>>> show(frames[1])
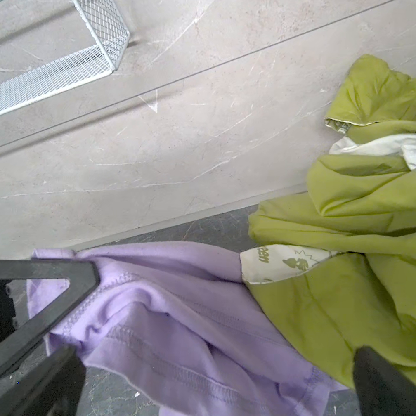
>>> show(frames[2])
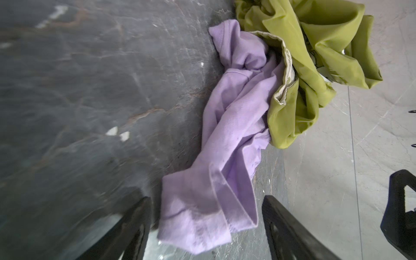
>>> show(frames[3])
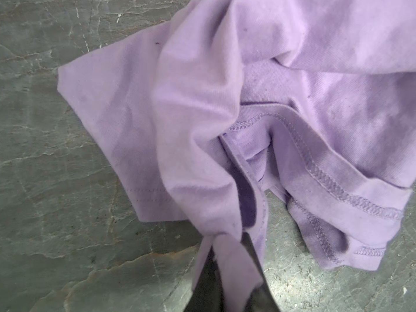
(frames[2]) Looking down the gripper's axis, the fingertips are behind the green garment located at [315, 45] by 7 inches.
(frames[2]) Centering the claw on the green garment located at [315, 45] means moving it 7 inches to the right and 3 inches up.
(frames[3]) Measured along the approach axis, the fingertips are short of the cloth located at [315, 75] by 2 inches.
